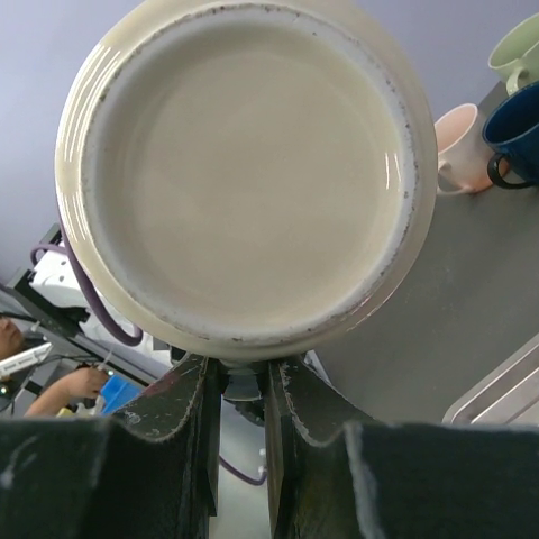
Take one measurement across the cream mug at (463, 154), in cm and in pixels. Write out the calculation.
Real size ≈ 11.7 cm
Opposite edges: (461, 105), (466, 192)
Size in the image = √((466 - 461)² + (192 - 105)²) = 87 px
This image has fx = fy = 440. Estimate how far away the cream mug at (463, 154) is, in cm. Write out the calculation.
Distance = focal length × real size / size in the image = 440 × 11.7 / 87 = 59.2 cm
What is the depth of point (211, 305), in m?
0.099
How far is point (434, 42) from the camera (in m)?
0.724
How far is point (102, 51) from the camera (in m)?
0.089
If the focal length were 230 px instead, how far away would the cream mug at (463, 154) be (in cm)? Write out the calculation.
Distance = focal length × real size / size in the image = 230 × 11.7 / 87 = 30.9 cm
